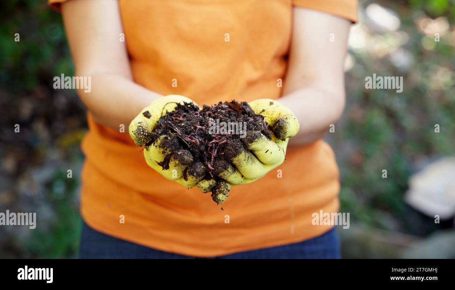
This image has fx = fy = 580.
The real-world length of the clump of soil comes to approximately 14.7 cm.
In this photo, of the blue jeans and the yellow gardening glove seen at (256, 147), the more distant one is the blue jeans.
